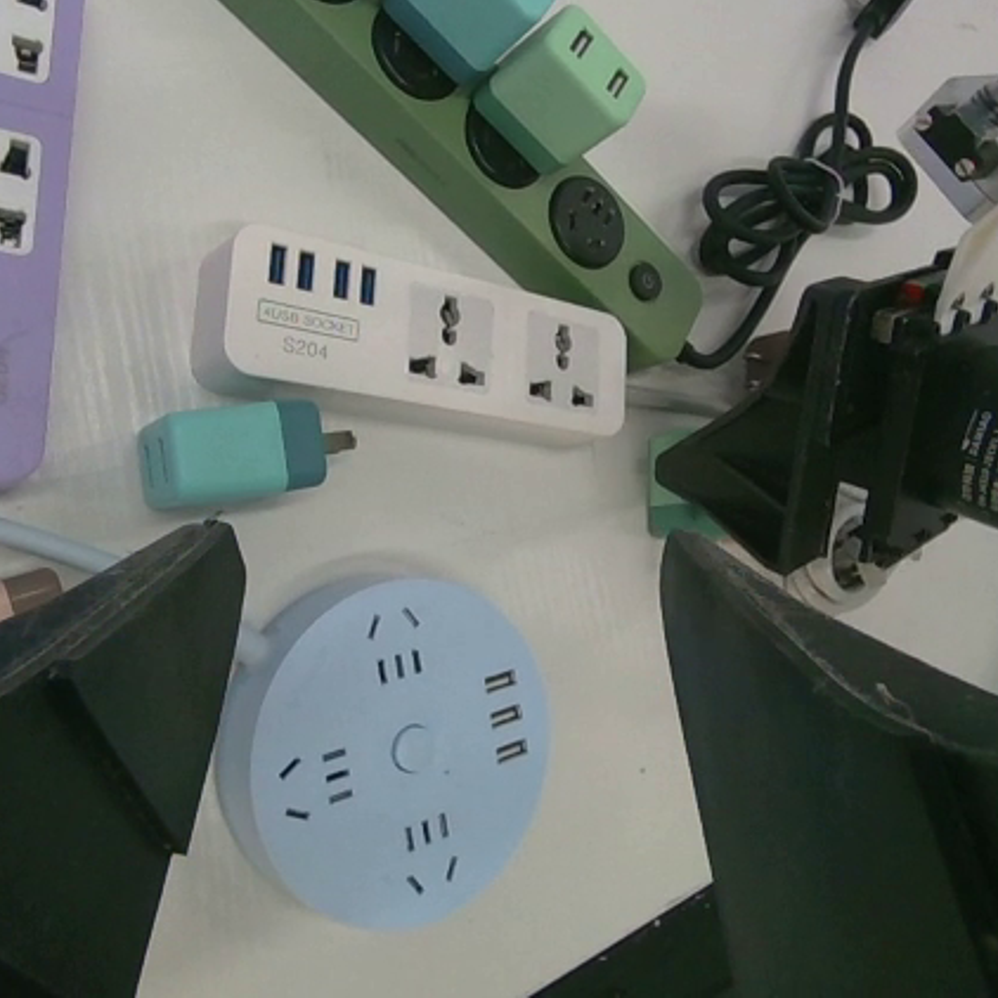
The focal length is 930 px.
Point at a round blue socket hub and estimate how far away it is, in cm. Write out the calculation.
Location: (384, 743)
Endpoints: (381, 580), (381, 928)
Apparent span = 928 - 580 = 348 px
True span ≈ 10.5 cm
Distance from the camera = focal length · true span / apparent span = 930 · 10.5 / 348 = 28.1 cm
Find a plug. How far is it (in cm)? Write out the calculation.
Location: (221, 455)
Endpoints: (242, 404), (253, 498)
Apparent span = √((253 - 242)² + (498 - 404)²) = 95 px
True span ≈ 2.7 cm
Distance from the camera = focal length · true span / apparent span = 930 · 2.7 / 95 = 26.4 cm
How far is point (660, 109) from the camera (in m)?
0.432
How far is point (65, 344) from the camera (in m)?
0.275
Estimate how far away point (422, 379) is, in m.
0.307
